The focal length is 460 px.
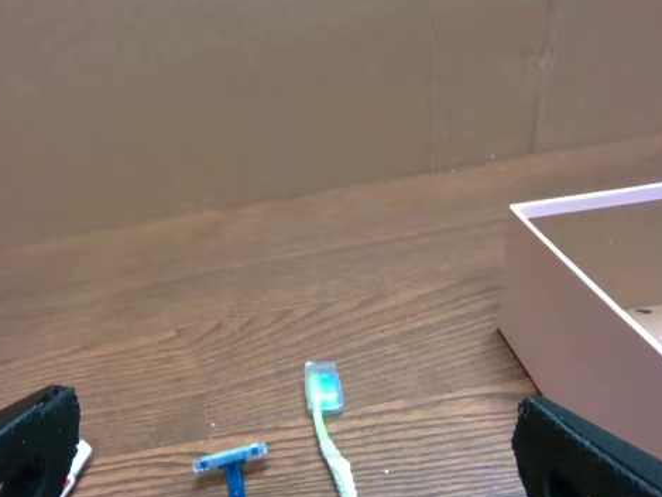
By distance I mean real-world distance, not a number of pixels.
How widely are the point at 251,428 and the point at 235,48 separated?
413 millimetres

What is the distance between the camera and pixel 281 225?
0.543m

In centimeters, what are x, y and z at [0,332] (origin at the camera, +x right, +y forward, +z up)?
(-31.8, 41.4, -8.1)

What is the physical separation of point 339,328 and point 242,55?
0.339 meters

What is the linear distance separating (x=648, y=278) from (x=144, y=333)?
397 millimetres

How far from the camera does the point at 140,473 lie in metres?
0.272

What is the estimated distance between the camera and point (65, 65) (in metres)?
0.488

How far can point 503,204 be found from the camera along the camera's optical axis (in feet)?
1.742

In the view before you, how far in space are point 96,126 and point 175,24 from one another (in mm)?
152

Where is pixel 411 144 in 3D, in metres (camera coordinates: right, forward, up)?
(0.104, 0.611, 0.136)

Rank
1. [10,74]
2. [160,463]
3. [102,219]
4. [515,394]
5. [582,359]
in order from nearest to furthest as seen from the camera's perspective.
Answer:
[582,359], [160,463], [515,394], [10,74], [102,219]

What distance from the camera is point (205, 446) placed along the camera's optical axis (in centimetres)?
28.5

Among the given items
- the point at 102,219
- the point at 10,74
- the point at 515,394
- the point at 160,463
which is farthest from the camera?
the point at 102,219

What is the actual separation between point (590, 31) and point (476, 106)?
156 millimetres

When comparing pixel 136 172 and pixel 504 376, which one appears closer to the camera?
pixel 504 376

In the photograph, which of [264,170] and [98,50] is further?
[264,170]

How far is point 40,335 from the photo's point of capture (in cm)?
40.3

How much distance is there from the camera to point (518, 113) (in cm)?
61.8

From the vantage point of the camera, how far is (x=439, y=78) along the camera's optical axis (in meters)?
0.575

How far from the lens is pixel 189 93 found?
52.9cm

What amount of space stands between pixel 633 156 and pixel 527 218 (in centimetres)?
40.2

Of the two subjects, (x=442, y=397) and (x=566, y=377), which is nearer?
(x=566, y=377)

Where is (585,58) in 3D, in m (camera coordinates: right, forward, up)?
(0.317, 0.597, 0.238)
